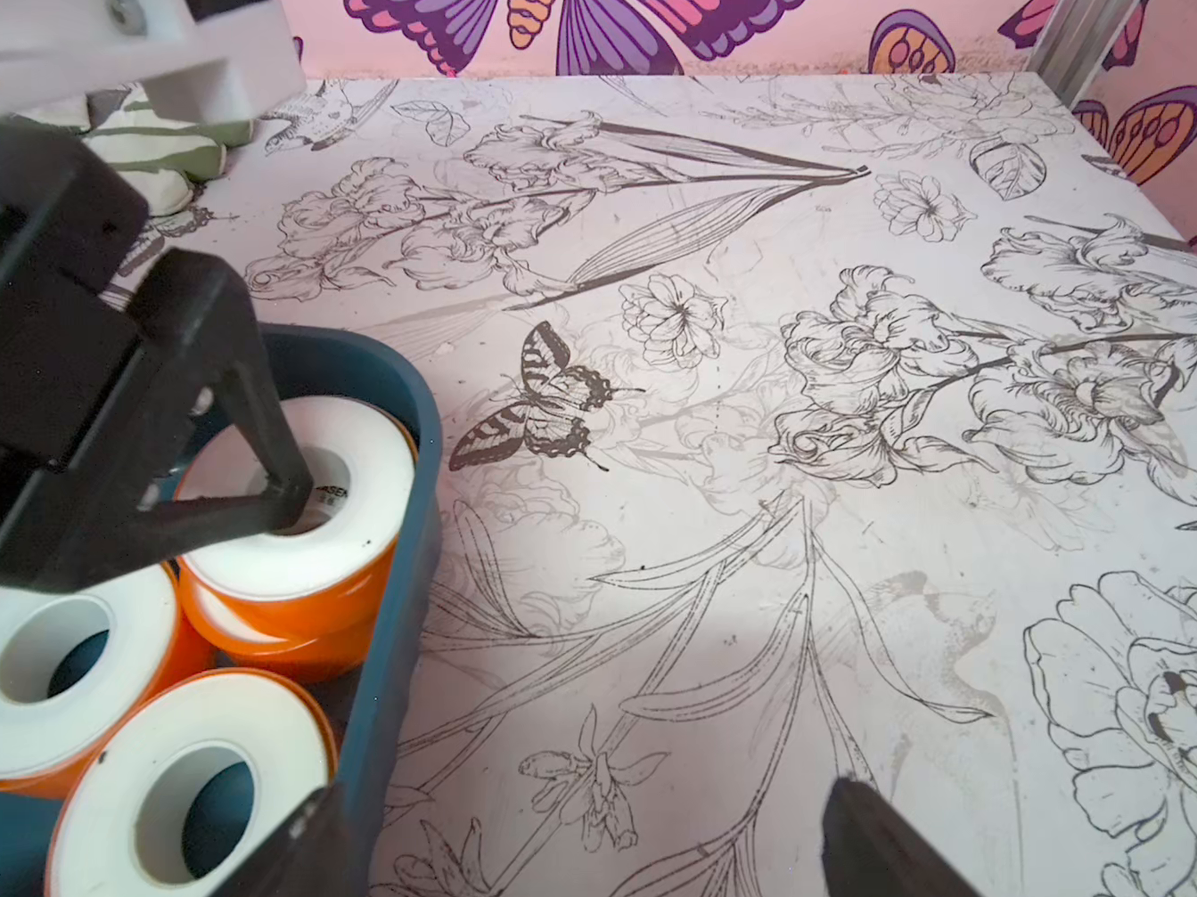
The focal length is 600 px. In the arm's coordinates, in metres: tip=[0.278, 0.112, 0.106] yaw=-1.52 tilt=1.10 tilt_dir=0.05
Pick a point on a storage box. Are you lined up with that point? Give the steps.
Storage box: pixel (394, 623)
Spot straight below the gripper: (592, 885)
Offset right in the image: about -0.049 m
Offset up in the image: about 0.046 m
Image right, in the arm's axes = (cos(yaw), sin(yaw)) = (cos(-1.52), sin(-1.52)) = (0.051, -0.999)
Image up, in the arm's axes = (-sin(yaw), cos(yaw)) = (0.999, 0.051)
Move = offset right * image right + offset up * image up = -0.049 * (0.051, -0.999) + 0.046 * (0.999, 0.051) = (0.043, 0.051) m
New position = tip + move = (0.278, 0.112) + (0.043, 0.051) = (0.321, 0.163) m
Length of the move = sqrt(0.043^2 + 0.051^2) = 0.067 m
Lined up (within 0.02 m)? 0.067 >= 0.02, so no
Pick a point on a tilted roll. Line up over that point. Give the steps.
Tilted roll: pixel (337, 472)
Spot straight below the gripper: (592, 885)
Offset right in the image: about -0.080 m
Offset up in the image: about 0.098 m
Image right, in the arm's axes = (cos(yaw), sin(yaw)) = (cos(-1.52), sin(-1.52)) = (0.051, -0.999)
Image up, in the arm's axes = (-sin(yaw), cos(yaw)) = (0.999, 0.051)
Move = offset right * image right + offset up * image up = -0.080 * (0.051, -0.999) + 0.098 * (0.999, 0.051) = (0.094, 0.085) m
New position = tip + move = (0.278, 0.112) + (0.094, 0.085) = (0.372, 0.197) m
Length of the move = sqrt(0.094^2 + 0.085^2) = 0.127 m
Lined up already (within 0.02 m)? 0.127 >= 0.02, so no
